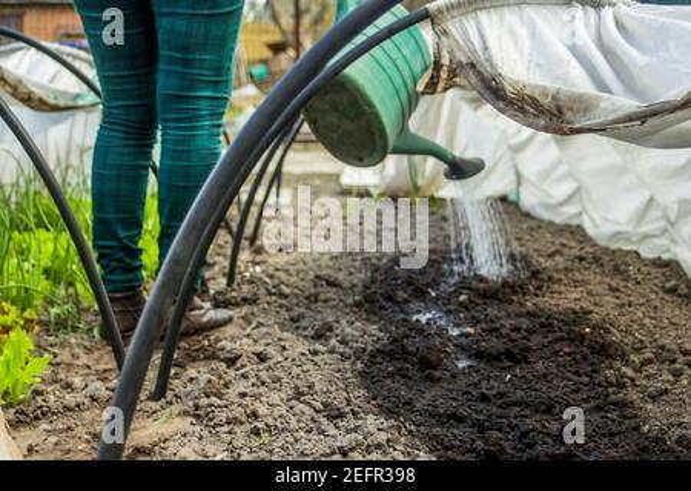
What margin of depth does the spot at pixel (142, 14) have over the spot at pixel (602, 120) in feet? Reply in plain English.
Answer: The extra depth of the spot at pixel (142, 14) over the spot at pixel (602, 120) is 1.4ft.
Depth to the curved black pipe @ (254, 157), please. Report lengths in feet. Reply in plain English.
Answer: The camera sees the curved black pipe @ (254, 157) at a depth of 7.2ft.
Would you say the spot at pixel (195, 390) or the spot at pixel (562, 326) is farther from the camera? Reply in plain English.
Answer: Given the spot at pixel (195, 390) and the spot at pixel (562, 326), the farther one from the lens is the spot at pixel (562, 326).
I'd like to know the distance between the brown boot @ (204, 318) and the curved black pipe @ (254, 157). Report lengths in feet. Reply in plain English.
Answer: The distance separating the brown boot @ (204, 318) and the curved black pipe @ (254, 157) is roughly 1.8ft.
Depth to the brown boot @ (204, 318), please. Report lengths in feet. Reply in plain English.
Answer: The depth of the brown boot @ (204, 318) is 8.6ft.
